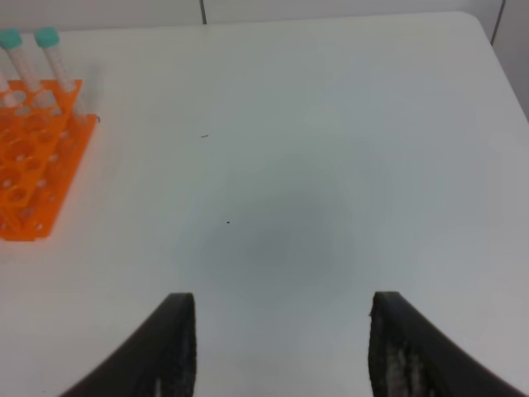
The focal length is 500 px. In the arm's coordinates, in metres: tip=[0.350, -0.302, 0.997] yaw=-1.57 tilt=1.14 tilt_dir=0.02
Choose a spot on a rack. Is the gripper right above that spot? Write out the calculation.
Rack: at (32, 182)
Where the gripper would land: below the image
Error right in the image: about -0.199 m
Error up in the image: about 0.252 m
Image right, in the arm's axes = (cos(yaw), sin(yaw)) = (cos(-1.57), sin(-1.57)) = (0.001, -1.000)
Image up, in the arm's axes = (-sin(yaw), cos(yaw)) = (1.000, 0.001)
Move = error right * image right + error up * image up = -0.199 * (0.001, -1.000) + 0.252 * (1.000, 0.001) = (0.252, 0.199) m
Target = tip + move = (0.350, -0.302) + (0.252, 0.199) = (0.602, -0.103) m
Distance to move = sqrt(0.252^2 + 0.199^2) = 0.321 m
Lined up (within 0.02 m)? 0.321 >= 0.02, so no
